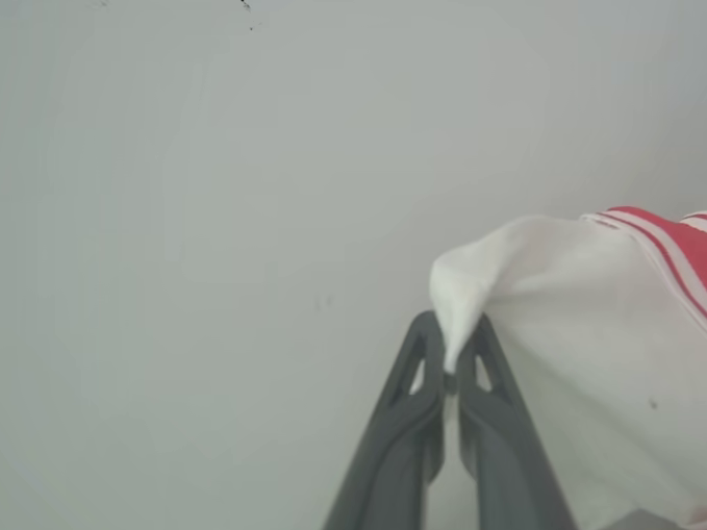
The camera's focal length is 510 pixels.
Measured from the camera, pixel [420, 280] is 51.0 cm away.
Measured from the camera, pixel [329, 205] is 47.7 cm away.
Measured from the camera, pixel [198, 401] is 52.1 cm away.
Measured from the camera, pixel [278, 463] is 55.9 cm away.
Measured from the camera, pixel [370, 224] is 48.7 cm away.
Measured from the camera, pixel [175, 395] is 51.5 cm away.
